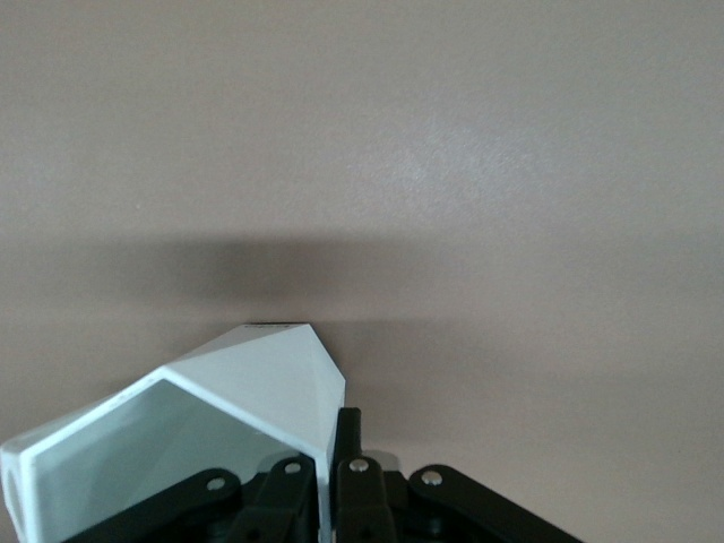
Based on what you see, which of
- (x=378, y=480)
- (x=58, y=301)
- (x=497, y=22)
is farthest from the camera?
(x=58, y=301)

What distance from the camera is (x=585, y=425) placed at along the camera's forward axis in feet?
0.724

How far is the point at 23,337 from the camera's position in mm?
216

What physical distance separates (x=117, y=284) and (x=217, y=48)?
12.1 cm

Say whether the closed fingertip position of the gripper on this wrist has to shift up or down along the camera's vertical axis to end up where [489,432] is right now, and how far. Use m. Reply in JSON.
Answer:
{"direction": "down", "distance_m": 0.021}

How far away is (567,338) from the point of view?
21.4 cm

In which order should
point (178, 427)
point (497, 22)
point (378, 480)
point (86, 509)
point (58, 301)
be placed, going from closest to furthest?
1. point (378, 480)
2. point (86, 509)
3. point (178, 427)
4. point (497, 22)
5. point (58, 301)

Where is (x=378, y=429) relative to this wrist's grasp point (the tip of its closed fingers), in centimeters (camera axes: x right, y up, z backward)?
(1.8, -2.0, -5.8)

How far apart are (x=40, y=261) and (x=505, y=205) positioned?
226mm

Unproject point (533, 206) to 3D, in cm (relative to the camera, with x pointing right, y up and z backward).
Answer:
(7.9, 3.1, -20.5)

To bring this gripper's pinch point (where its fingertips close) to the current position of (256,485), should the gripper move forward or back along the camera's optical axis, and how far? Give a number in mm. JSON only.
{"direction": "back", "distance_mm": 48}

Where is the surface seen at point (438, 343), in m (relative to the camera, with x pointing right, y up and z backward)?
(0.036, -0.034, -0.215)

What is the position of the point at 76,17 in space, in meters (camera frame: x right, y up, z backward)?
(-0.130, 0.115, -0.195)

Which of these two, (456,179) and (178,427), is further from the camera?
(456,179)

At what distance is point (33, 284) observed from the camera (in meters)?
0.213

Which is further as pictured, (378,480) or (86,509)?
(86,509)

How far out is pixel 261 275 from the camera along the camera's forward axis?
8.34 inches

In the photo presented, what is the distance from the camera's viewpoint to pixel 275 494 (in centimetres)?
10.4

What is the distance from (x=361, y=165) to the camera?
0.668 ft

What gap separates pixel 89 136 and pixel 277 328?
4.95 inches

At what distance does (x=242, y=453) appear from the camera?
0.191 metres

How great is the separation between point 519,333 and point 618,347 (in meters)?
0.050

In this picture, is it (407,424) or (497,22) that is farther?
(407,424)

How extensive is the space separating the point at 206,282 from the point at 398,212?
9.9cm

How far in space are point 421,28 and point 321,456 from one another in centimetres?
18.0

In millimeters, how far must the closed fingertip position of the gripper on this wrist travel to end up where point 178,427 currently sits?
62

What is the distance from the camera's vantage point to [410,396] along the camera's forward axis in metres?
0.219
